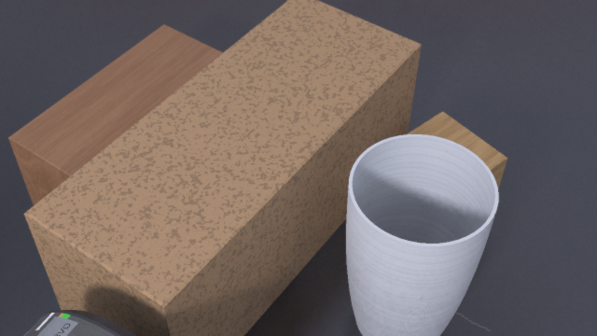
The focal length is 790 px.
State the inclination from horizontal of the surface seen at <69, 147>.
0°
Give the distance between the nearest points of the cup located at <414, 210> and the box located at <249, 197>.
0.020 meters
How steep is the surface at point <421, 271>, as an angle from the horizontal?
89°
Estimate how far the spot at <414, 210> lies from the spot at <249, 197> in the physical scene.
0.068 meters
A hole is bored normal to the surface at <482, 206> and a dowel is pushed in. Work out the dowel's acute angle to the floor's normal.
89°
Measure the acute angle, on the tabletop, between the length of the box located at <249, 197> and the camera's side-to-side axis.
54°
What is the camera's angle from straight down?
43°
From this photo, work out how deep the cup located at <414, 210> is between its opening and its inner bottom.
0.071 meters
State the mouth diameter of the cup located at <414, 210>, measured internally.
0.047 meters
